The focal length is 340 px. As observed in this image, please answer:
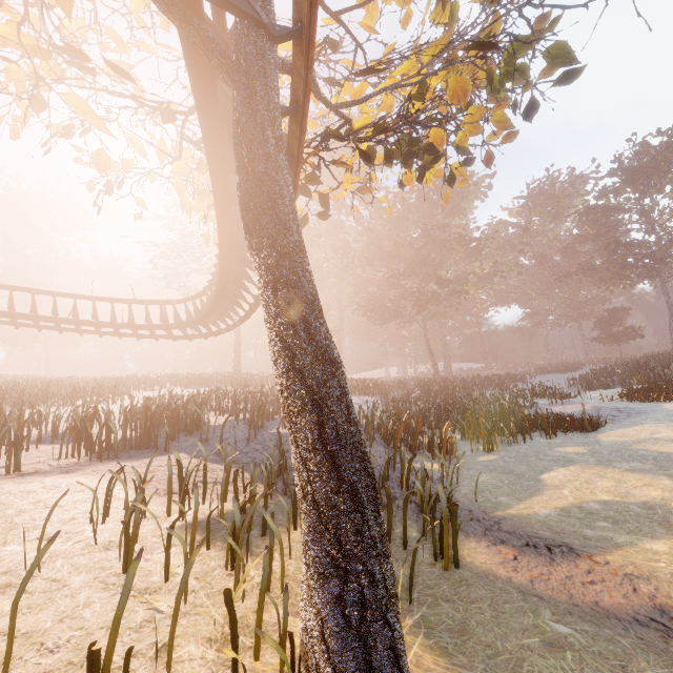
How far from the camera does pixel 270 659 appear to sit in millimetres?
3074

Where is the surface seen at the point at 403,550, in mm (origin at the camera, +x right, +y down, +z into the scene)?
(973, 3118, 4902)

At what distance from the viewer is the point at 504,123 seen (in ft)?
29.9

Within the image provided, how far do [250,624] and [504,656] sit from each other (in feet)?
8.13

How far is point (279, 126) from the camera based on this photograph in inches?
140

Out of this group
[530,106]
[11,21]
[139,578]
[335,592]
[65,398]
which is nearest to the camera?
[335,592]

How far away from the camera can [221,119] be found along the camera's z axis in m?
5.21

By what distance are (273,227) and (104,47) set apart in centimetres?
945

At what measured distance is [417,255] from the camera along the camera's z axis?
40.5m

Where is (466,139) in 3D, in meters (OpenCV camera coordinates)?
(3.49, -5.30, 9.04)

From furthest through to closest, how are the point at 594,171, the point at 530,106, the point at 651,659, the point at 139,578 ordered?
the point at 594,171, the point at 530,106, the point at 139,578, the point at 651,659

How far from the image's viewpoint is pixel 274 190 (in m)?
3.26

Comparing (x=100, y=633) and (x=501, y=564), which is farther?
(x=501, y=564)

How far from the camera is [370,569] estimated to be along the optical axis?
2488 millimetres

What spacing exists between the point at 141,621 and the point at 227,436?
7976mm

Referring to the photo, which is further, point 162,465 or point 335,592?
point 162,465

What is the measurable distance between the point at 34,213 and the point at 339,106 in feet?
221

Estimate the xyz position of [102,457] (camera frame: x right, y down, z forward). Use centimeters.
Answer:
(-589, 306, 848)

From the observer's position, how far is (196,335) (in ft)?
60.3

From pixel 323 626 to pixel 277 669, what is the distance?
114 cm

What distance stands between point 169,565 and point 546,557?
5036 mm

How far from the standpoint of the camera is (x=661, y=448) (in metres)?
8.96
